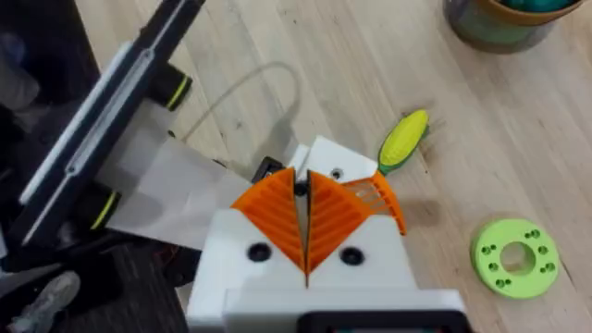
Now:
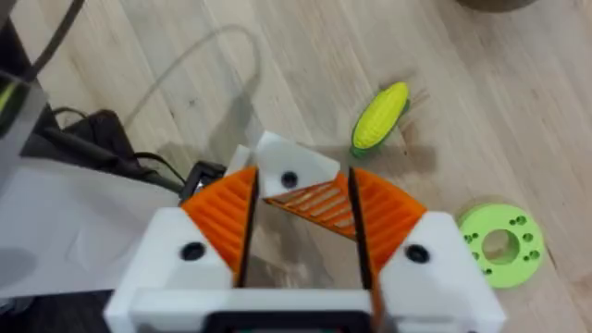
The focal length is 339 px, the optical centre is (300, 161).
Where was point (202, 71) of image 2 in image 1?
[249, 99]
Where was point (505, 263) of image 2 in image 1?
[523, 274]
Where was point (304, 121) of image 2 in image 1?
[336, 142]
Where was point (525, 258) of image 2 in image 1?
[542, 270]
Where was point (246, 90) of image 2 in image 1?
[287, 115]
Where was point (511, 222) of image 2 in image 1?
[526, 235]
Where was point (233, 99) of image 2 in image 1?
[275, 122]
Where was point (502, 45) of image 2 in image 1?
[509, 81]
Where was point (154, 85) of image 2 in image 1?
[207, 110]
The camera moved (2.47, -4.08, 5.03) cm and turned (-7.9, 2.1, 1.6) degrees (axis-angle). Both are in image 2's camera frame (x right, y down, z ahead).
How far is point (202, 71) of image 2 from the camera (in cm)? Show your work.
Match in image 1: (249, 99)
Lens distortion: small
Corrected for the turn = (249, 99) rotated by (7.9, -2.1, -1.6) degrees = (232, 50)
Parallax in x = 232 - 202 = 30 px
Pixels from centre = 232 - 300 = -68 px
Depth = (focal length * move right - pixels from centre * move ahead) / parallax = (339 * 2.47 - (-68) * 5.03) / 30 = (837.33 - (-342.04)) / 30 = 1179.37 / 30 = 39.3 cm
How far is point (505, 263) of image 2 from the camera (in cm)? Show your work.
Match in image 1: (523, 274)
Lens distortion: small
Corrected for the turn = (523, 274) rotated by (7.9, -2.1, -1.6) degrees = (501, 216)
Parallax in y = 216 - 263 = -47 px
Pixels from centre = 216 - 161 = 55 px
Depth = (focal length * move down - pixels from centre * move ahead) / parallax = (339 * (-4.08) - 55 * 5.03) / (-47) = (-1383.12 - 276.65) / (-47) = -1659.77 / (-47) = 35.3 cm
